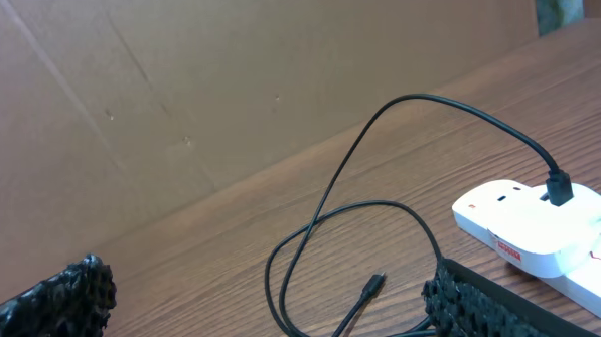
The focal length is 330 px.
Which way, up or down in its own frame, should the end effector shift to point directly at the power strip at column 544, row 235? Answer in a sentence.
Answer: Move down.
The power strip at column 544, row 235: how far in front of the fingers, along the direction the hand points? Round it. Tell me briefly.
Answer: About 4 inches along the axis.
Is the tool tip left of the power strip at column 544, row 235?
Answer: yes
